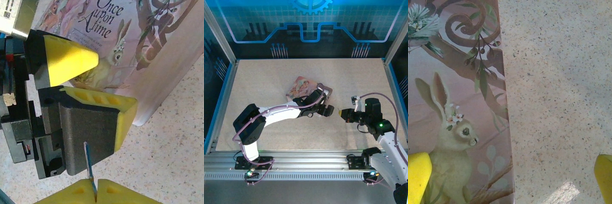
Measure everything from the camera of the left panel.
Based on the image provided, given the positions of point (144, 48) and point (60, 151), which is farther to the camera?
point (144, 48)

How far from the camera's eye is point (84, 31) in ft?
0.915

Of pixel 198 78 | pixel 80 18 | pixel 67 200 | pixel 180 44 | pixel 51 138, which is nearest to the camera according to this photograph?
pixel 67 200

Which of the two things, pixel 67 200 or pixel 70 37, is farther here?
pixel 70 37

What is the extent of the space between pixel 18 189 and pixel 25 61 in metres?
0.340

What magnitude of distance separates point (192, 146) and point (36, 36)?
0.198 meters

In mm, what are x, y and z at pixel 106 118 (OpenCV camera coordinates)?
(3, 10, 131)

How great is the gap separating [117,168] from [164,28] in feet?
0.595

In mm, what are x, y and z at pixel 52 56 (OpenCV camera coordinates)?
(-51, -46, 218)

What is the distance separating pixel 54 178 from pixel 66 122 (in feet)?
0.871

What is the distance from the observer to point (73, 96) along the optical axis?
13.0 cm

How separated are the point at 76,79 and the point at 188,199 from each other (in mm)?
180

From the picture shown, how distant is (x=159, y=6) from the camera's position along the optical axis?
211mm

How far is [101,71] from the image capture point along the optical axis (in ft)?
0.772

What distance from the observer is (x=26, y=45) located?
203 mm

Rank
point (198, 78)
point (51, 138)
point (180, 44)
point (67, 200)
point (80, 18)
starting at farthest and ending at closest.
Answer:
point (80, 18), point (198, 78), point (180, 44), point (51, 138), point (67, 200)

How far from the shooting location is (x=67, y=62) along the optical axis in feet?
0.744

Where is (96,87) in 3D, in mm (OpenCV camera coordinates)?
(-6, -16, 231)

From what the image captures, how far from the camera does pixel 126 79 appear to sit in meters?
0.209

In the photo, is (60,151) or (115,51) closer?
(60,151)

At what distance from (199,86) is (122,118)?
6.03 inches

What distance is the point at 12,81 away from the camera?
5.48 inches

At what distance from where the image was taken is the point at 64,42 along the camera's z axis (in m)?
0.219
